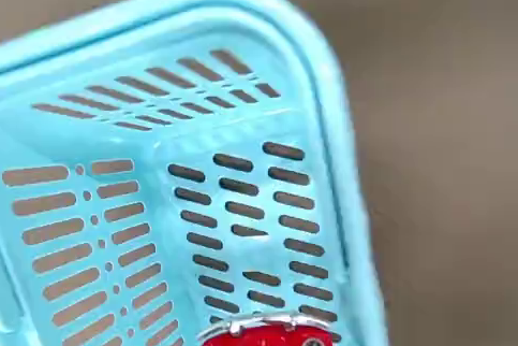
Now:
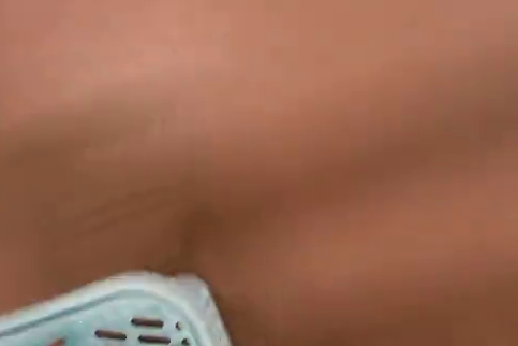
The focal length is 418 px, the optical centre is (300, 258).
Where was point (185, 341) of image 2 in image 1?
[280, 195]
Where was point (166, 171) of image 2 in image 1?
out of view
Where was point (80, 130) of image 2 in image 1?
out of view
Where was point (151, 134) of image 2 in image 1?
out of view
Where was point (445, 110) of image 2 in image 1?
out of view
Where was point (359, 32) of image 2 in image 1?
out of view
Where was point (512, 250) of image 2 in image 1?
out of view
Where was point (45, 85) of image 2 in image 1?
out of view
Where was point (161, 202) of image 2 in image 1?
out of view
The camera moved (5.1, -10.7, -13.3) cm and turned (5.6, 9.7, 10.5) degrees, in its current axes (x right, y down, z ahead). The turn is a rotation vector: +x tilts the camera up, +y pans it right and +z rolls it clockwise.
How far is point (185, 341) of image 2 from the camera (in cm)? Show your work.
Match in image 1: (280, 195)
Lens distortion: small
With the camera's turn undone = (280, 195) rotated by (-5.6, -9.7, -10.5) degrees = (201, 246)
Disparity in y = 246 - 341 = -95 px
Pixels from centre = 246 - 258 = -12 px
Depth = (focal length × move down - pixels from centre × move ahead) / disparity = (418 × (-10.7) - (-12) × (-13.3)) / (-95) = (-4472.6 - 159.6) / (-95) = -4632.2 / (-95) = 48.8 cm
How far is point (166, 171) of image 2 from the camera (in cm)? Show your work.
Match in image 1: out of view, so can't triangulate
Depth by eye ≈ 46.1 cm
